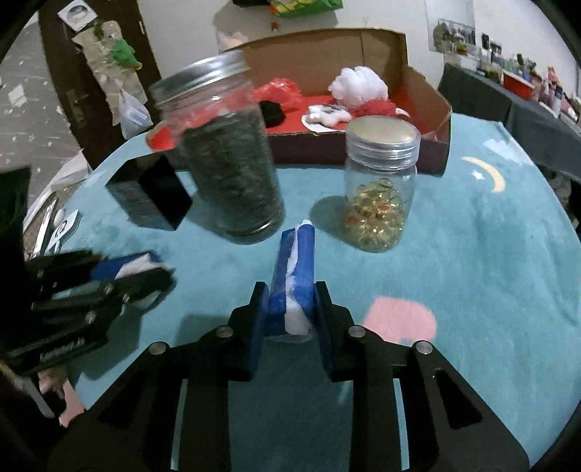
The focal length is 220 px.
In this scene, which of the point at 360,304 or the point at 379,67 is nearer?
the point at 360,304

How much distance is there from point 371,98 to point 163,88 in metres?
0.29

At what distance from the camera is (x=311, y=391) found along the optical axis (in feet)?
0.30

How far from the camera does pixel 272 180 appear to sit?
14.6 cm

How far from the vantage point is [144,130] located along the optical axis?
108.4 cm

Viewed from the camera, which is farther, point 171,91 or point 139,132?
point 139,132

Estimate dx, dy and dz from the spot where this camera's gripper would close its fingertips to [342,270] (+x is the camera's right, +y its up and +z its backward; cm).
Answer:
(3.3, 1.2, -0.8)

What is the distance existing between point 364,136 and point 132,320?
0.20 metres

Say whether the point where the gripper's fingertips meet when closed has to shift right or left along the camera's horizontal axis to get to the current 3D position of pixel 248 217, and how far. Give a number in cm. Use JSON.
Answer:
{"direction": "left", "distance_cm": 2.8}

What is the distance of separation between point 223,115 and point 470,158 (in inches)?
10.60

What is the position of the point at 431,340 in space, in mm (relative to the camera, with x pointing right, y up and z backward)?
(79, -60, -95)

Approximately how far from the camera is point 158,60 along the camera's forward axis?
105.3cm

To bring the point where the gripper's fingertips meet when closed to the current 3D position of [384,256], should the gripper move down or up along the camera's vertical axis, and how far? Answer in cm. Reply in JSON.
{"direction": "up", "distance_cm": 2.0}

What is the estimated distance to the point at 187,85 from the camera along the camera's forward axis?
8.0cm

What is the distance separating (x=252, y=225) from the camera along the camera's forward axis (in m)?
0.15

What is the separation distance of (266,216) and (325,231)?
4.4 centimetres

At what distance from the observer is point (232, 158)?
0.12 m

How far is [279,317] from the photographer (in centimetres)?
10.3

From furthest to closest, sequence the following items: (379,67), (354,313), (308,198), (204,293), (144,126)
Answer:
(144,126) → (379,67) → (308,198) → (204,293) → (354,313)

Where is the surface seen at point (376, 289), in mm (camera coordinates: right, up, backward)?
(53, -34, -124)

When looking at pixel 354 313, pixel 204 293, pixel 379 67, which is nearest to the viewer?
pixel 354 313

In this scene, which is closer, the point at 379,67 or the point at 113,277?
the point at 113,277

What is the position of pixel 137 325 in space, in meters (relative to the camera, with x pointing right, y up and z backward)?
(-0.115, -0.071, -0.131)

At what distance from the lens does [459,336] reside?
0.296 feet

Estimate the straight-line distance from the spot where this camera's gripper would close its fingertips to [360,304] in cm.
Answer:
4.2

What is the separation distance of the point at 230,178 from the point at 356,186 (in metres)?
0.07

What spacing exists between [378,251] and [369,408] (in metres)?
0.11
